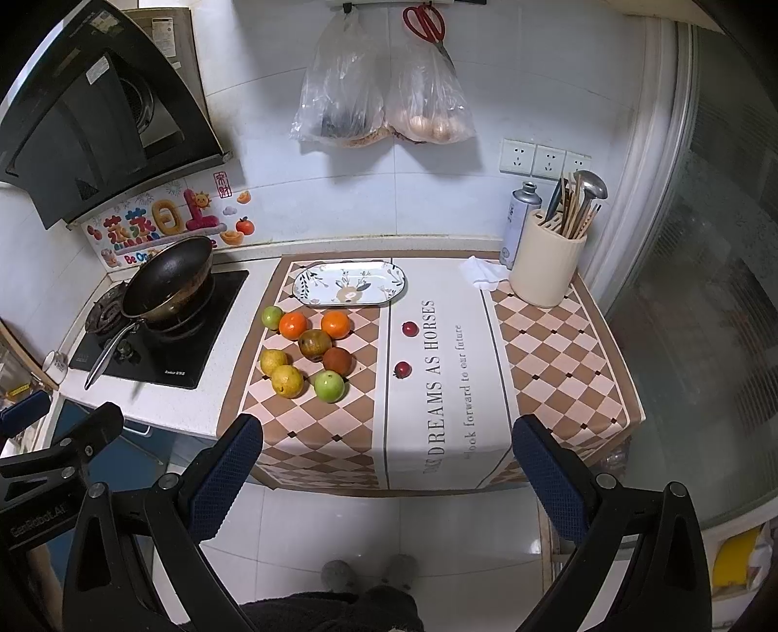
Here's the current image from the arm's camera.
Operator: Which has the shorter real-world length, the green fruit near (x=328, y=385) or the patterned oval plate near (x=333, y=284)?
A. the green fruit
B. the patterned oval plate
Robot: A. the green fruit
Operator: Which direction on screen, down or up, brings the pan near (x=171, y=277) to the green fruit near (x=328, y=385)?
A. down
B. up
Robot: A. down
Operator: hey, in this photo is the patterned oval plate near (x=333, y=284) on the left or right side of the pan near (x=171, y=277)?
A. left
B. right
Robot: B. right
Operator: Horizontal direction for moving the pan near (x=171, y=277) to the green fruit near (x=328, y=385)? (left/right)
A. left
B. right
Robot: B. right
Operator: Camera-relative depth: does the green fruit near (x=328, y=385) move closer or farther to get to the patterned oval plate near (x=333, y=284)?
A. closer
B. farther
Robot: B. farther
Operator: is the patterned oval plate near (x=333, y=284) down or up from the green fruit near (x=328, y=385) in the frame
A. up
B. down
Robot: A. up
